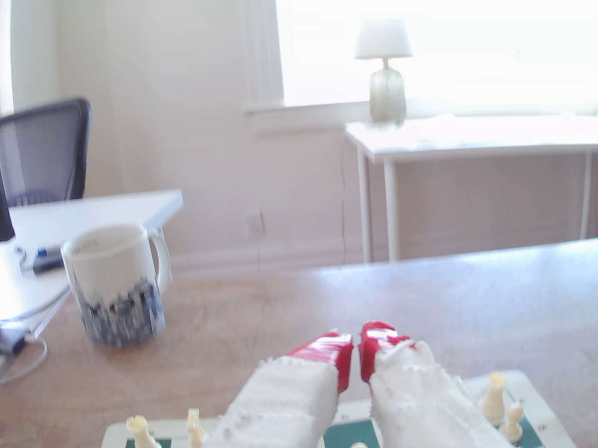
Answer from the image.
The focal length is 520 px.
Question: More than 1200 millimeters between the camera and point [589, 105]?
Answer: Yes.

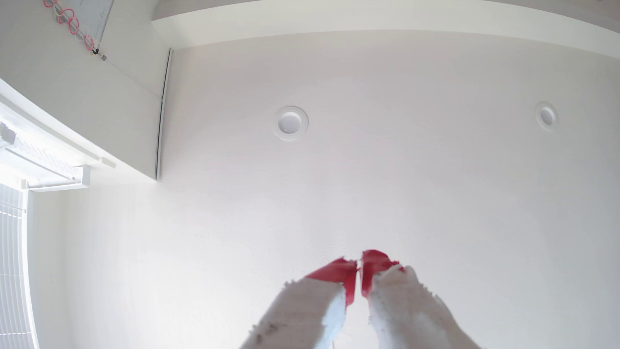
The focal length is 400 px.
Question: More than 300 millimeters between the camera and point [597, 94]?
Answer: Yes.

